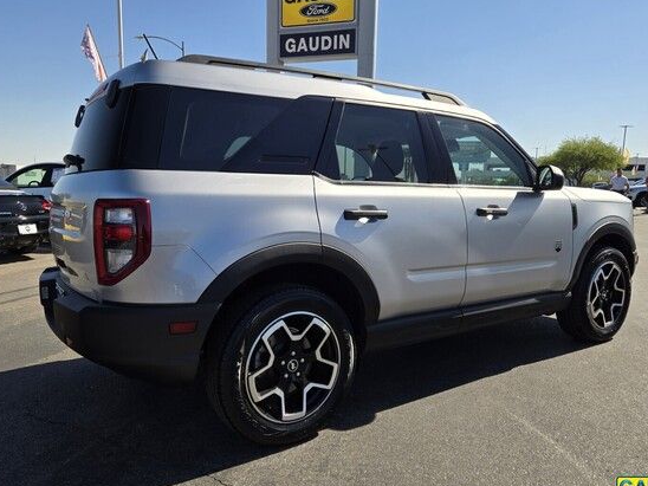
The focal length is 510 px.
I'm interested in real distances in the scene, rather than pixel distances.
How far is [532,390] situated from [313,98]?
2.37 metres

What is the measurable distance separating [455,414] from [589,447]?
0.72m

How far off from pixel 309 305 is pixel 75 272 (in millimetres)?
1238

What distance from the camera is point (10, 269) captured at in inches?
306

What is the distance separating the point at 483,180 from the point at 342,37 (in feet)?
30.4

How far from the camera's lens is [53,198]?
10.1 ft

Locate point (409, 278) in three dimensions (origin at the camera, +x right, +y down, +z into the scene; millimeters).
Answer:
(519, 215, 3072)

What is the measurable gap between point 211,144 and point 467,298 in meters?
1.96

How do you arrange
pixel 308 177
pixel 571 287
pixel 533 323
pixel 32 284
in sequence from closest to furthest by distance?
pixel 308 177, pixel 571 287, pixel 533 323, pixel 32 284

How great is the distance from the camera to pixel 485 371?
147 inches

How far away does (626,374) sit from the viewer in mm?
3666

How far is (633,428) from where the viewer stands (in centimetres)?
288

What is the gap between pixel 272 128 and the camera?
2.70m

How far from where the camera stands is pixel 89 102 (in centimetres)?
311

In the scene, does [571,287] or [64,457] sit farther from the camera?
[571,287]

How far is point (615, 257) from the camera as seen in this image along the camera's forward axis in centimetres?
434

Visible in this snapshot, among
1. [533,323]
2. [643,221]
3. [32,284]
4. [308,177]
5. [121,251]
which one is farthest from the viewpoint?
[643,221]

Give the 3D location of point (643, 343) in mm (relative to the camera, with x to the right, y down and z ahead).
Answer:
(2754, 865, 4361)

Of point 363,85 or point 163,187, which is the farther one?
point 363,85

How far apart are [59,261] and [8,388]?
111 cm

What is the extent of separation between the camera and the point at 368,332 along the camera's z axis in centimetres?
297

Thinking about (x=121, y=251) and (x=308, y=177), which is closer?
(x=121, y=251)

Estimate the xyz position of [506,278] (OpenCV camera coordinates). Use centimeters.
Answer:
(129, 25, 358)
